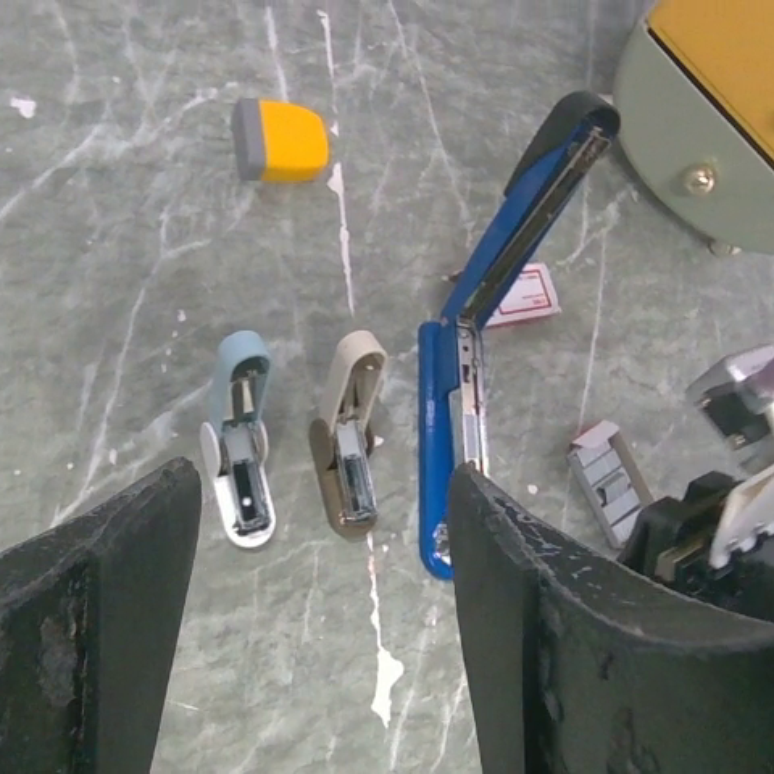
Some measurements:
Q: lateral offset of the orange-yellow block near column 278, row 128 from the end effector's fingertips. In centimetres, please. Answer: left 3.8
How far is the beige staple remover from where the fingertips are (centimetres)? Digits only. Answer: 21.8
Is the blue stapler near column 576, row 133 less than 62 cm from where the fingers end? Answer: Yes.
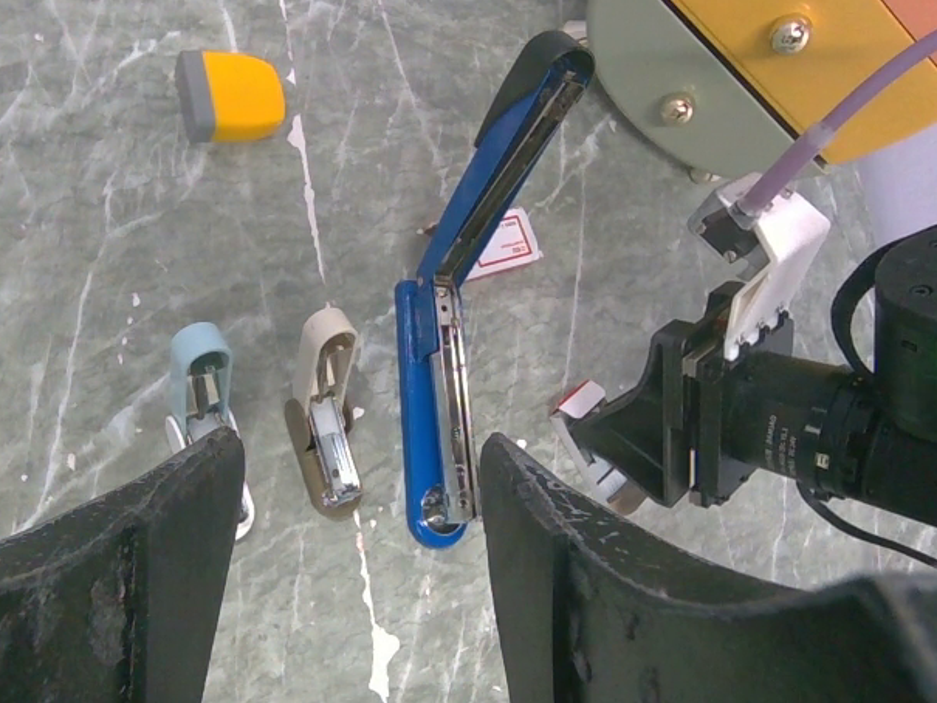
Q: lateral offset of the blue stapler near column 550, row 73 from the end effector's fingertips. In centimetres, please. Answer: right 7.4
